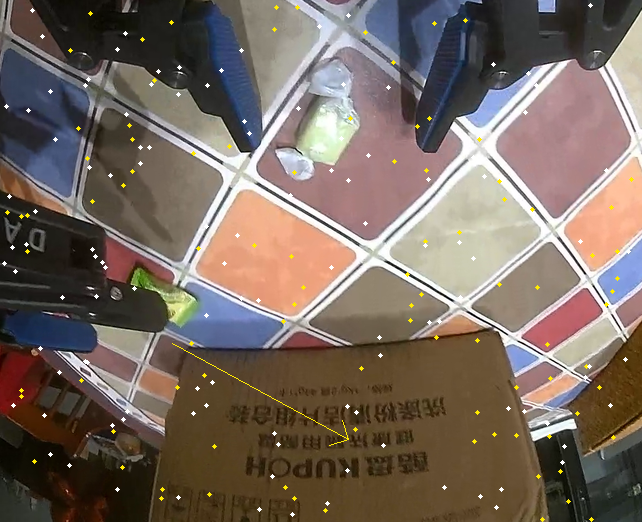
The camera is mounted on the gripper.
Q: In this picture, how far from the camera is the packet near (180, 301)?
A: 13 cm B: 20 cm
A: B
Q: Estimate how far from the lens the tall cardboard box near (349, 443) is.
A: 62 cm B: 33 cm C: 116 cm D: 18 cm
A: D
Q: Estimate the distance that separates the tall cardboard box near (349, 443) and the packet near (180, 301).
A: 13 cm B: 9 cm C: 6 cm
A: A
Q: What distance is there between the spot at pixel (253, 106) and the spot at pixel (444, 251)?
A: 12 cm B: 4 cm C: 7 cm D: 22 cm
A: A
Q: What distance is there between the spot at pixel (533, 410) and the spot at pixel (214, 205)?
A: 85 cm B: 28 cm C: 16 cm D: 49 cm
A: D
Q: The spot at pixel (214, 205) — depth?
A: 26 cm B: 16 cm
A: B
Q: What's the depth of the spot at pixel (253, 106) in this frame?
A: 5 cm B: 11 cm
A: B
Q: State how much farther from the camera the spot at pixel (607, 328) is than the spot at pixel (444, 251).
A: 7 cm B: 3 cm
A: A
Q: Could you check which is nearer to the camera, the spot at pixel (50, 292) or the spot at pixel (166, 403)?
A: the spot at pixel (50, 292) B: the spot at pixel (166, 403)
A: A
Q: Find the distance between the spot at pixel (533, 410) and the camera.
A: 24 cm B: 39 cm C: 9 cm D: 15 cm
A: B
